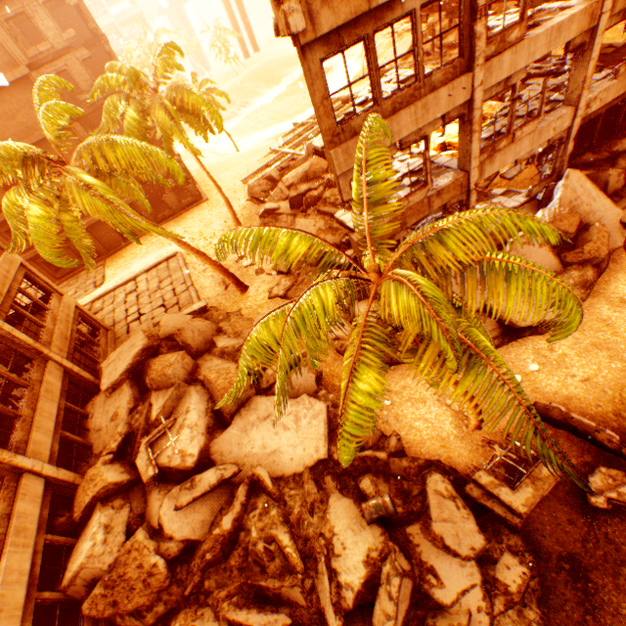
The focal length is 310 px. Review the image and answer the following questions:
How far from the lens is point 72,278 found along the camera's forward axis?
27688 millimetres

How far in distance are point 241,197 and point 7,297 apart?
61.3 feet

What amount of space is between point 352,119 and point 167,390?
35.3 ft

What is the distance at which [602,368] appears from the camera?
9.35 meters

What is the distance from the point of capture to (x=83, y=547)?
8.45 metres

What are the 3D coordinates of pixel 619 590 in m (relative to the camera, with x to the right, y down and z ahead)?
(6.84, 6.19, 6.98)

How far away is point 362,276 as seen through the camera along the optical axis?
5.81 meters

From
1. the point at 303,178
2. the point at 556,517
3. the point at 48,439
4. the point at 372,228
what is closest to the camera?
the point at 372,228

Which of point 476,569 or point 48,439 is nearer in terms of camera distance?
point 476,569

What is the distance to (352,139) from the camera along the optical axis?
8.58m

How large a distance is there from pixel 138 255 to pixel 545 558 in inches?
1174

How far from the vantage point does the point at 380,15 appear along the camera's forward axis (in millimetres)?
7242

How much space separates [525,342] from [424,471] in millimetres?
5469

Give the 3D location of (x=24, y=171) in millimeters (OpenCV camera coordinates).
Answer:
(-11576, -5680, 12578)

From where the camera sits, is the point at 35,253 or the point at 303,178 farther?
the point at 35,253

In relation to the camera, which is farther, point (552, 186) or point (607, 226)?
point (552, 186)

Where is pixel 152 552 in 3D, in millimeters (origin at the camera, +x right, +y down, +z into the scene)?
(-4398, 6536, 8555)

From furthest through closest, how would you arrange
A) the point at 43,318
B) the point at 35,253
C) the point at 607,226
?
the point at 35,253
the point at 43,318
the point at 607,226

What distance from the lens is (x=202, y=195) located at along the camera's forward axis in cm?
3009

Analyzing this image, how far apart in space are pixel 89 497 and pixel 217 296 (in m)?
10.9

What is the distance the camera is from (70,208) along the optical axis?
44.4 ft

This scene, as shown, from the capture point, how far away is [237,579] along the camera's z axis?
805 cm

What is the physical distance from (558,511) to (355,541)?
208 inches
